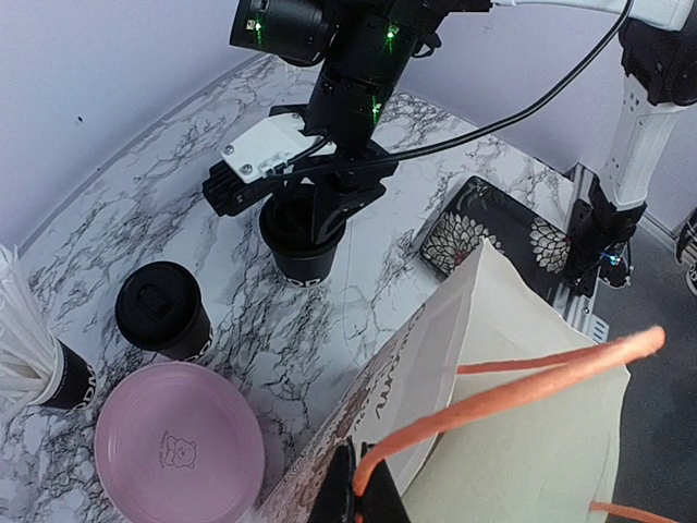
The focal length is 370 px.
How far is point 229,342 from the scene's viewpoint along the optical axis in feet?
1.342

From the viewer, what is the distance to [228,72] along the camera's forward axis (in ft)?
2.205

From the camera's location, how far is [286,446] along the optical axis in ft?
1.180

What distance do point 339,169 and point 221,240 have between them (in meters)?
0.274

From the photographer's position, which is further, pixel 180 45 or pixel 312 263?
pixel 180 45

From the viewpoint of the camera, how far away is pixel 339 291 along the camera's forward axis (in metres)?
0.454

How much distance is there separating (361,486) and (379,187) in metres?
0.262

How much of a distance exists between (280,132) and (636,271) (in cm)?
63.0

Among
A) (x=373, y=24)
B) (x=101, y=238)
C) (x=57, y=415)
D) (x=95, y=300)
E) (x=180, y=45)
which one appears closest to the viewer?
(x=373, y=24)

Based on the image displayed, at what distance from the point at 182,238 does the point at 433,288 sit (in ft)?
1.140

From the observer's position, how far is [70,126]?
43.8 centimetres

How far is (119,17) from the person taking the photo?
40.1 centimetres

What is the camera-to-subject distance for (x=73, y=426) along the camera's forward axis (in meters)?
0.330

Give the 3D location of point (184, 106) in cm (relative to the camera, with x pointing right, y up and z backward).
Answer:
(-32.8, 31.2, -60.8)

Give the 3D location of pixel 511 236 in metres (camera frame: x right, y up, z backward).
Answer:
(0.231, 0.047, -0.511)

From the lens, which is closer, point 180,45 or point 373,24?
point 373,24

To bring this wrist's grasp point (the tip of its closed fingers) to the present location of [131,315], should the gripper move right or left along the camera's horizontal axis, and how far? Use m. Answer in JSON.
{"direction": "left", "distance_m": 0.203}

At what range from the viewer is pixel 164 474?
321 millimetres

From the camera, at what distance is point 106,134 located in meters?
0.513

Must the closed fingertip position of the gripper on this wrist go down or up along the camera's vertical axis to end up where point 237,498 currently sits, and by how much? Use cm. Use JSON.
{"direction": "down", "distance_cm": 18.6}

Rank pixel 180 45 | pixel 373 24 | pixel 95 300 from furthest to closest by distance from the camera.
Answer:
1. pixel 180 45
2. pixel 95 300
3. pixel 373 24

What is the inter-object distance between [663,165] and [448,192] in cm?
44.5

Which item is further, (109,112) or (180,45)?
(180,45)

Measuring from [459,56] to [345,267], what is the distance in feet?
1.623

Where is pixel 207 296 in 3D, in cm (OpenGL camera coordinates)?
(-18.4, -3.5, -43.4)

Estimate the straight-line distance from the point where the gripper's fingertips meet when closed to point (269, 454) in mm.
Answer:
312

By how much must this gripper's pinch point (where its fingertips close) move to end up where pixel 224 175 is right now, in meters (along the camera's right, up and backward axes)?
(-0.086, 0.114, -0.132)
